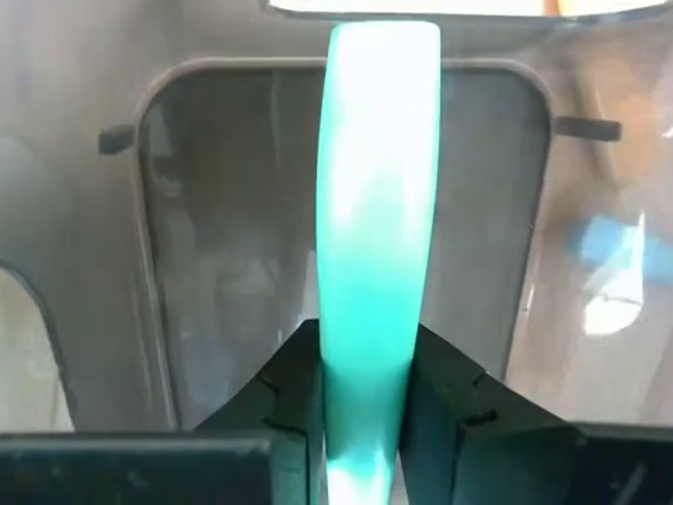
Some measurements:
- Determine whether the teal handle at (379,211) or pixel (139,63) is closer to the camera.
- That would be the teal handle at (379,211).
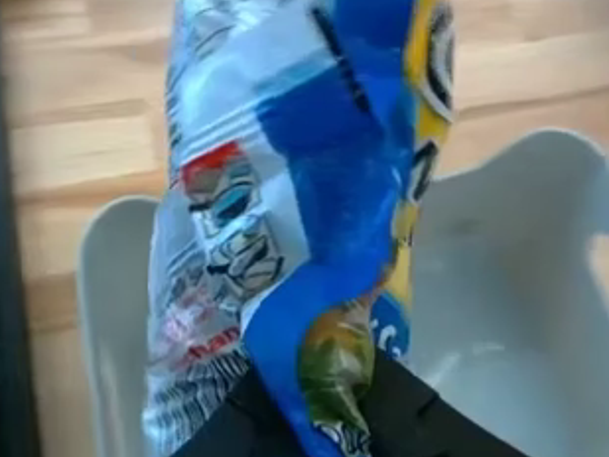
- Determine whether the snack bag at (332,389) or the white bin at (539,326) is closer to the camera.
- That would be the snack bag.
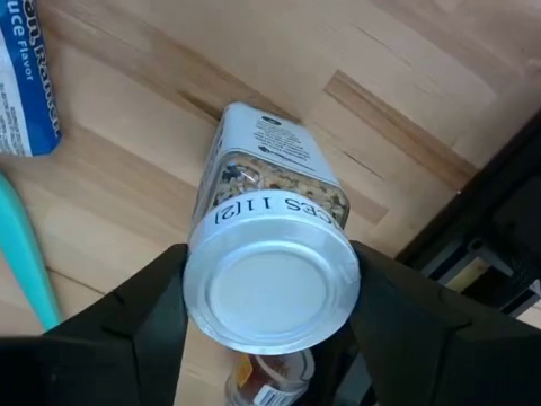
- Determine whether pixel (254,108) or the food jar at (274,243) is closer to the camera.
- That would be the food jar at (274,243).
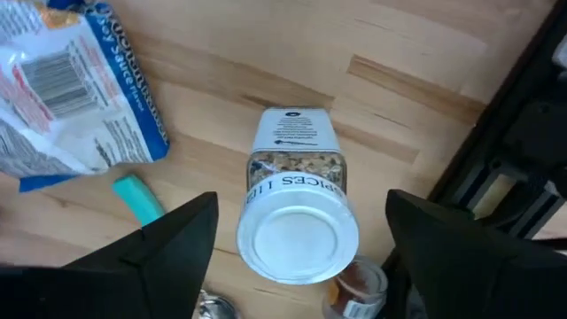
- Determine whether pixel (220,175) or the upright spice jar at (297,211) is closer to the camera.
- That would be the upright spice jar at (297,211).
